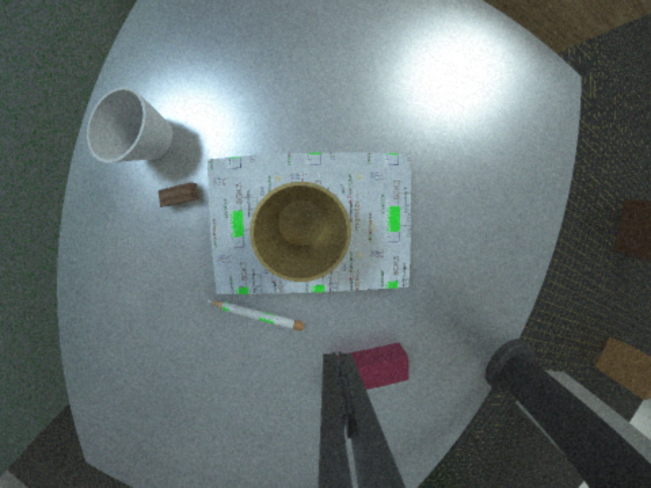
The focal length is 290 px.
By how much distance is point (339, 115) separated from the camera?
0.971ft

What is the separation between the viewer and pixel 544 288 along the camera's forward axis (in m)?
1.051

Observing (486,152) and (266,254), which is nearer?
(266,254)

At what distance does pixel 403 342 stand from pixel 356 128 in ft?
0.878

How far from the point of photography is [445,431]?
1.263ft

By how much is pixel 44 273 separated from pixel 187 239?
44.8 centimetres

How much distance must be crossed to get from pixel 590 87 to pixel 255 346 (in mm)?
1899

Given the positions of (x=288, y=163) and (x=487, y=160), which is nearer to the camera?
(x=288, y=163)

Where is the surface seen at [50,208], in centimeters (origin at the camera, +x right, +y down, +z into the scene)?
(-54.9, -7.2, 38.3)

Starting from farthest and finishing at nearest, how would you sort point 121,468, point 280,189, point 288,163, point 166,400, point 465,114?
1. point 121,468
2. point 166,400
3. point 465,114
4. point 288,163
5. point 280,189

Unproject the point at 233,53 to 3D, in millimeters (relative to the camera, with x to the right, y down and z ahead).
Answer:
(-107, -224, 274)

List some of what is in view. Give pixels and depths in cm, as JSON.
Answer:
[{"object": "marker", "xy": [259, 315], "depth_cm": 31.6}, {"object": "book", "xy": [356, 185], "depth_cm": 28.8}, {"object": "cup", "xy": [300, 232], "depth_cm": 28.8}, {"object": "block", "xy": [383, 365], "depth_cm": 30.9}]

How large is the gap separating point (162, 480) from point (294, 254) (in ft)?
1.885

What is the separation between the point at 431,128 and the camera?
0.999 ft

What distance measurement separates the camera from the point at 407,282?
0.310 metres

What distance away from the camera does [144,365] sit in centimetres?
32.9

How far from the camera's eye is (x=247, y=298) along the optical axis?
32.2cm

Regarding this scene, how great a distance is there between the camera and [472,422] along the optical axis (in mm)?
1152
